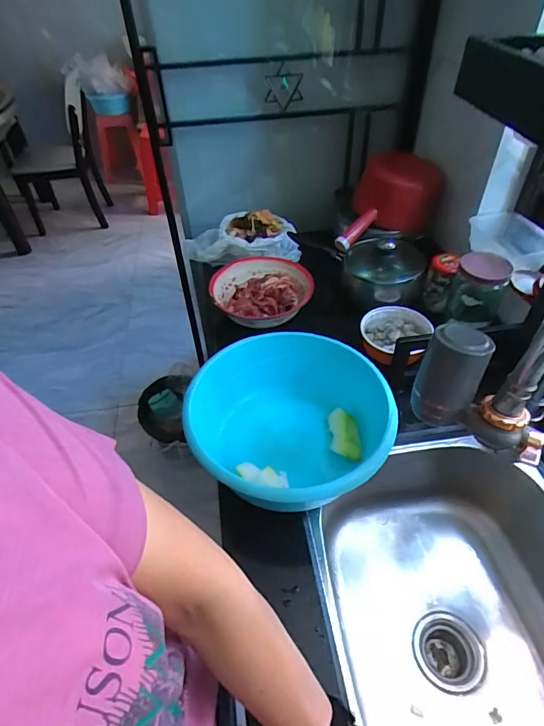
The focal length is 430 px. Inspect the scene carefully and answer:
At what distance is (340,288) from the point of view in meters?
1.058

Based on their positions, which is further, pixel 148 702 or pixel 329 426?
pixel 329 426

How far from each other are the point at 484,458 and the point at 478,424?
0.344m

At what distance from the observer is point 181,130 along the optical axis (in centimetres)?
111.4

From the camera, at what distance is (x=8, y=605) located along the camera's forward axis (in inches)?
7.24

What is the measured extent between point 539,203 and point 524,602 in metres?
0.757

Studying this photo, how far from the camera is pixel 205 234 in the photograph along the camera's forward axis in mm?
1189

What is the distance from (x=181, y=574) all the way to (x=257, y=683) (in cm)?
11.1

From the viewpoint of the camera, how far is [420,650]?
72.5 cm

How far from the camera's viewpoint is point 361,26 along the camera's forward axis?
95.9 centimetres

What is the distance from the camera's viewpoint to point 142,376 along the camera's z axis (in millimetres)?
2011

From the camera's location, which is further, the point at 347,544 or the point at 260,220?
the point at 260,220

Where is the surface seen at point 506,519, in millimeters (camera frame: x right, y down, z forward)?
(415, 278, 768)

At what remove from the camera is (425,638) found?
73.7 cm

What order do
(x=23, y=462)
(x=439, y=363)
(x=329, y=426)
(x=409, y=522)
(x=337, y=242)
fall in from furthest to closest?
(x=337, y=242), (x=409, y=522), (x=329, y=426), (x=439, y=363), (x=23, y=462)

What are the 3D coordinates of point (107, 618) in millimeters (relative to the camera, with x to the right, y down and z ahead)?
(-84, 131, 221)

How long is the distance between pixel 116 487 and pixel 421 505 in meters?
0.723

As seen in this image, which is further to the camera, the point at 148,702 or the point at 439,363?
the point at 439,363

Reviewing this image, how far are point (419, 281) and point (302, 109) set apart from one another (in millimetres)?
645

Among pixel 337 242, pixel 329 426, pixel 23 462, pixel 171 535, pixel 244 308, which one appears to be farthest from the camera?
pixel 337 242

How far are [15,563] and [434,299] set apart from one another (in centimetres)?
92.7

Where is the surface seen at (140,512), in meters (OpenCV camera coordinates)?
(-0.086, 0.098, 0.283)

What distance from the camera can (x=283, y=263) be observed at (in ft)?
3.406
